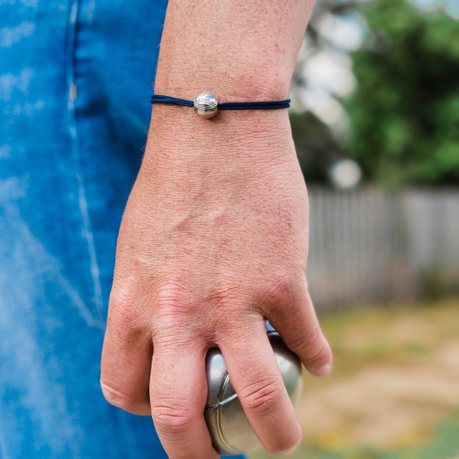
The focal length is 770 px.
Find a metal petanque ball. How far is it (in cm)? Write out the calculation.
Location: (230, 406)
Opposite edges: (212, 443), (284, 344)
Apparent size = sqrt((284 - 212)**2 + (443 - 344)**2) = 122 px
Actual size ~ 6.7 cm
Depth = focal length * actual size / apparent size = 770 * 6.7 / 122 = 42.3 cm
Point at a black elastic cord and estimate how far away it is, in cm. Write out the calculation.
Location: (226, 103)
Opposite edges: (150, 101), (288, 106)
Apparent size = sqrt((288 - 150)**2 + (106 - 101)**2) = 138 px
Actual size ~ 7.3 cm
Depth = focal length * actual size / apparent size = 770 * 7.3 / 138 = 40.7 cm
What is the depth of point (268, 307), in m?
0.399
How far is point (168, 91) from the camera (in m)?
0.415
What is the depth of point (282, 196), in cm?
40.5
